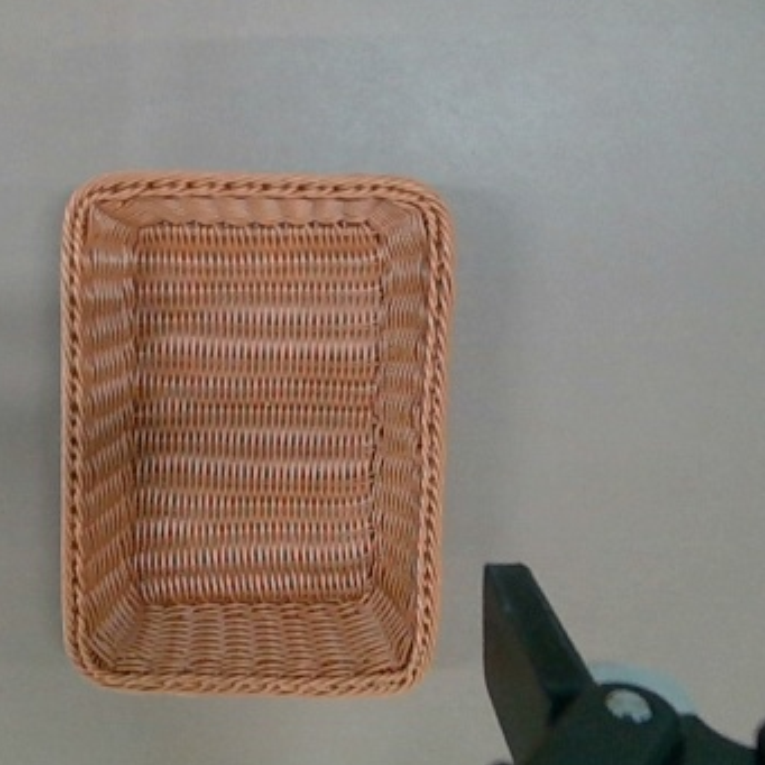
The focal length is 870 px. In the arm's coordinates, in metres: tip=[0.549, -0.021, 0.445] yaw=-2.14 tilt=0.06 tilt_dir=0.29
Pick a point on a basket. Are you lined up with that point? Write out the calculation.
Basket: at (259, 319)
Where the gripper would land: (292, 302)
Error right in the image ≈ -0.024 m
Error up in the image ≈ -0.011 m
Image right, in the arm's axes = (cos(yaw), sin(yaw)) = (cos(-2.14), sin(-2.14)) = (-0.539, -0.842)
Image up, in the arm's axes = (-sin(yaw), cos(yaw)) = (0.842, -0.539)
Move = error right · image right + error up · image up = -0.024 · (-0.539, -0.842) + (-0.011) · (0.842, -0.539) = (0.004, 0.026) m
Goal = tip + move = (0.549, -0.021) + (0.004, 0.026) = (0.553, 0.005) m
Distance to move = √(0.004² + 0.026²) = 0.026 m
Lined up (within 0.02 m)? 0.026 ≥ 0.02, so no
